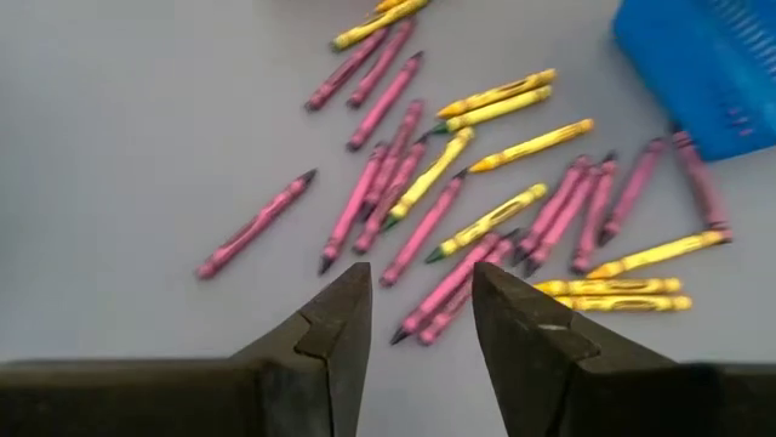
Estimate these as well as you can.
Would a robot that believes the yellow crayon at 564,134 is further right than the pink crayon at 289,194 in this view be mistaken?
(1) yes
(2) no

(2)

Tallying items from right to left across the image, does the yellow crayon at 564,134 get tallied before the pink crayon at 289,194?
(1) no
(2) yes

(2)

